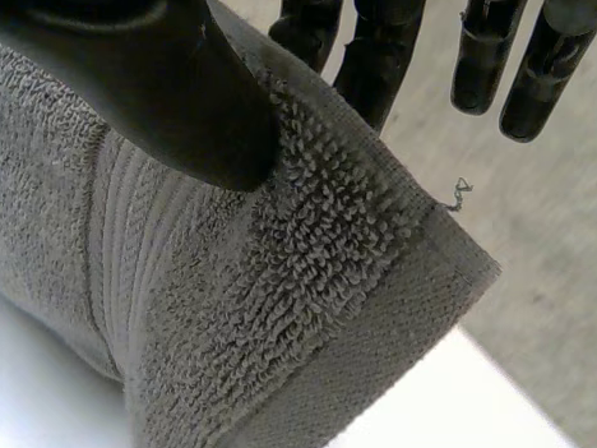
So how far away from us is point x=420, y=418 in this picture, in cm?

49.1 cm.

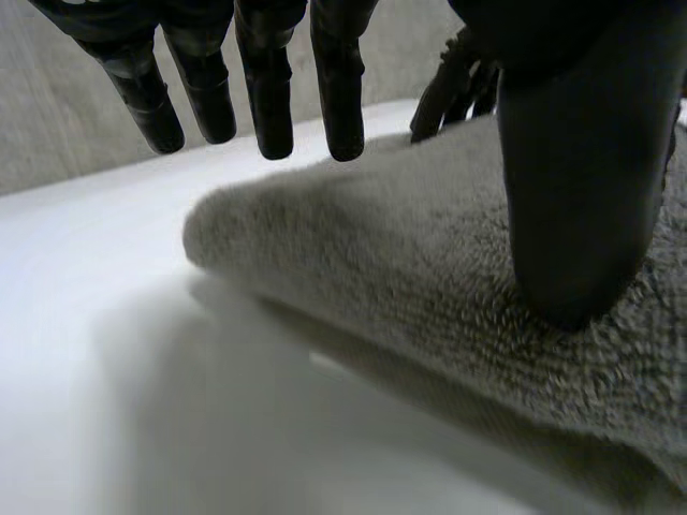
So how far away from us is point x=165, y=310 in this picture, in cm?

22.3 cm.

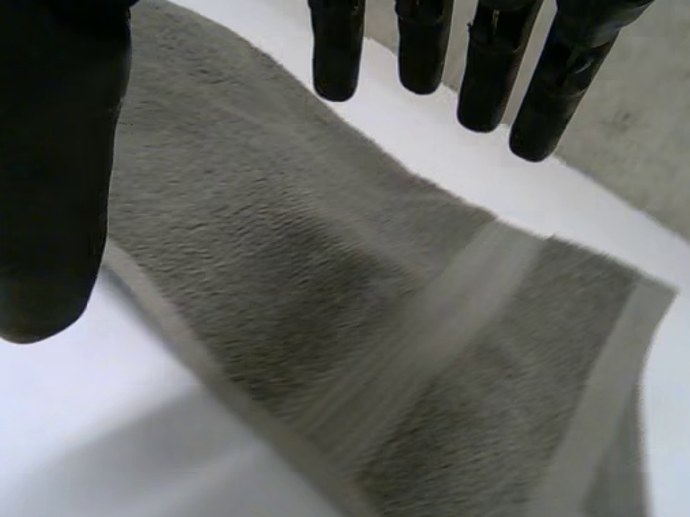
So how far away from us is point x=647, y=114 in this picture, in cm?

60.8 cm.

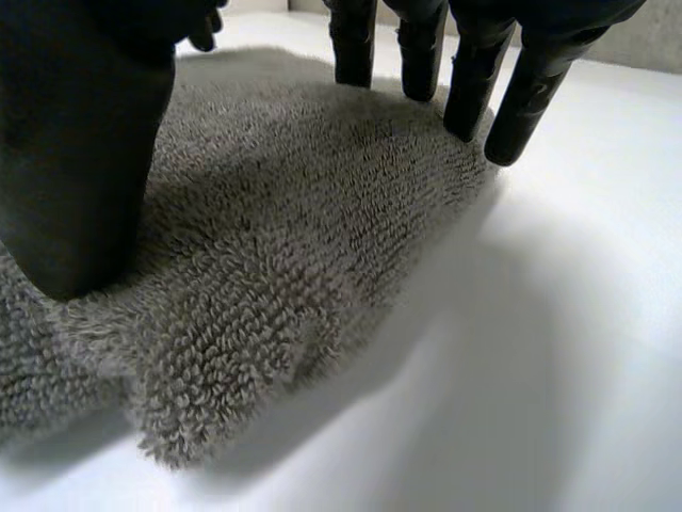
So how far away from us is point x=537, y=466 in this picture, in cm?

10.7 cm.

